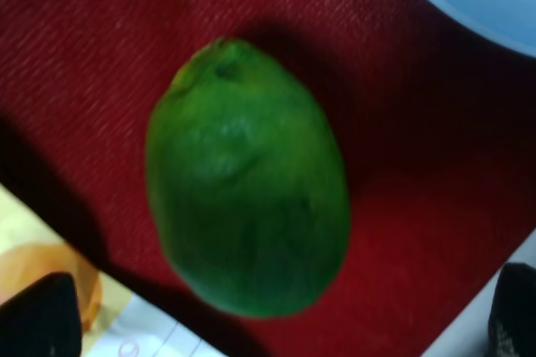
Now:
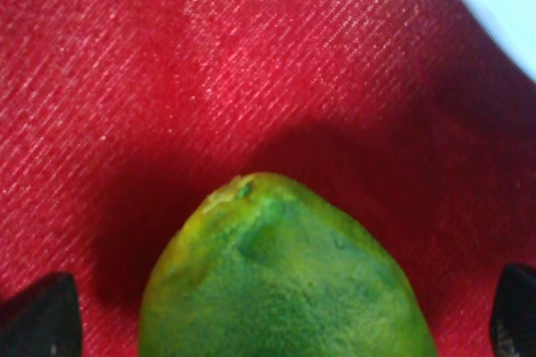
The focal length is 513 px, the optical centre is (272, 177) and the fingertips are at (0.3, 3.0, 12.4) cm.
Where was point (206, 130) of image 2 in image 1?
[192, 26]
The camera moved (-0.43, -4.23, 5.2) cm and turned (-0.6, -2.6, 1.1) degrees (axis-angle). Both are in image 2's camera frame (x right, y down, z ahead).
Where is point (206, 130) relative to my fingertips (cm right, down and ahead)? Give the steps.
Same point in image 1: (192, 26)
Lens distortion: small
Corrected for the turn = (192, 26) rotated by (0.6, 2.6, -1.1) degrees = (213, 22)
Parallax in y = 22 - 130 = -108 px
Pixels from centre = 22 - 177 = -155 px
Depth = (focal length · move down - pixels from centre · move ahead) / parallax = (513 · (-4.23) - (-155) · 5.2) / (-108) = (-2169.99 - (-806)) / (-108) = -1363.99 / (-108) = 12.6 cm
Right of the camera = (x - centre x) · depth / focal length = (206 - 272) · 12.6 / 513 = -1.6 cm
Down from the camera = (y - centre y) · depth / focal length = (130 - 177) · 12.6 / 513 = -1.2 cm
From the fingertips = (right, down, depth) - fingertips = (-1.6, -1.2, 12.6) - (0.3, 3.0, 12.4) = (-1.9, -4.2, 0.2) cm
Would the fingertips close on that exact spot? no
